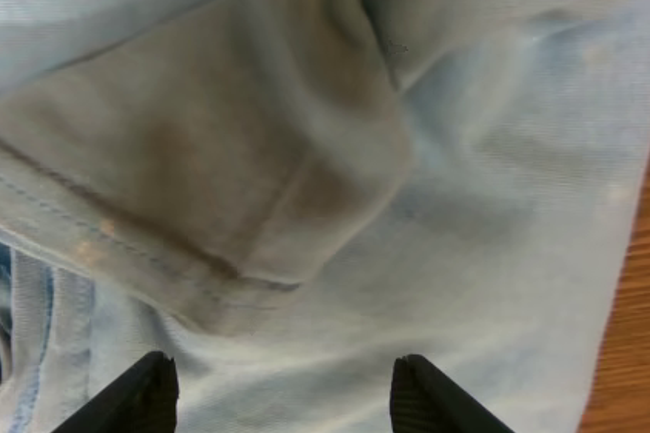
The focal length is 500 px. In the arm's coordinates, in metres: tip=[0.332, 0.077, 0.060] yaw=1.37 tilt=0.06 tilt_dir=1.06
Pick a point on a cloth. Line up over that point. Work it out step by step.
Cloth: pixel (305, 190)
Where the gripper would land: (272, 226)
Offset right in the image ≈ 0.010 m
Offset up in the image ≈ 0.011 m
Image right, in the arm's axes = (cos(yaw), sin(yaw)) = (cos(1.37), sin(1.37)) = (0.199, 0.980)
Image up, in the arm's axes = (-sin(yaw), cos(yaw)) = (-0.980, 0.199)
Move = offset right × image right + offset up × image up = 0.010 × (0.199, 0.980) + 0.011 × (-0.980, 0.199) = (-0.009, 0.012) m
Goal = tip + move = (0.332, 0.077) + (-0.009, 0.012) = (0.323, 0.089) m
Length of the move = √((-0.009)² + 0.012²) = 0.015 m
Lined up before the move (within 0.02 m)? 0.015 < 0.02, so yes
